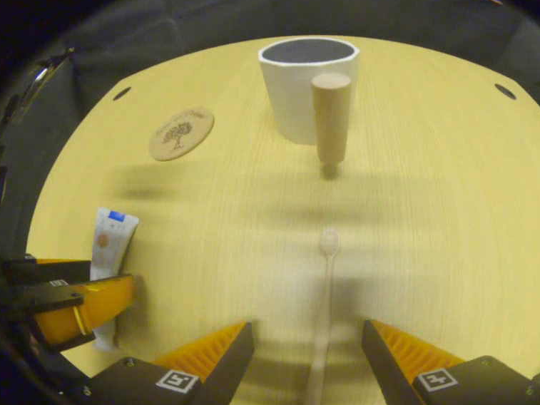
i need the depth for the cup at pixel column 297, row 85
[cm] Close to 15.0 centimetres.
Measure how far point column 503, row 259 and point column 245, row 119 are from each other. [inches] Estimated: 12.6 inches.
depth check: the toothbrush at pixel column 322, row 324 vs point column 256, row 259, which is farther Point column 256, row 259 is the more distant one.
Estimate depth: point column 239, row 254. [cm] The camera is 18.1 centimetres from point column 239, row 254.
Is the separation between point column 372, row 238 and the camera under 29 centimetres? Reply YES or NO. YES
